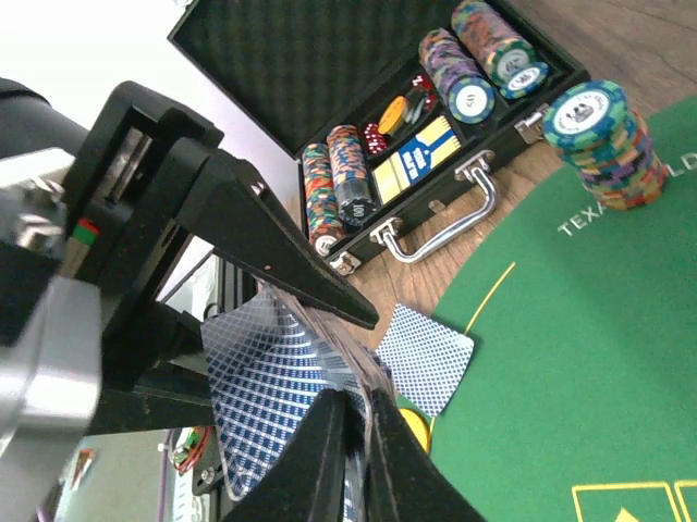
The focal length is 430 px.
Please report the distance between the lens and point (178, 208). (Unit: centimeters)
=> Somewhere near 11.1 cm.
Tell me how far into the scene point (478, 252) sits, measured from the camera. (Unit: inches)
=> Roughly 13.1 in.
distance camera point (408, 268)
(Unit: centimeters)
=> Point (408, 268) sits about 38.3 cm away.
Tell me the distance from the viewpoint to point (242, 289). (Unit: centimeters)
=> 59.2 cm, roughly.
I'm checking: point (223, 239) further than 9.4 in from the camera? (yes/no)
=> no
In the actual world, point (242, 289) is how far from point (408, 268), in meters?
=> Around 0.292 m.
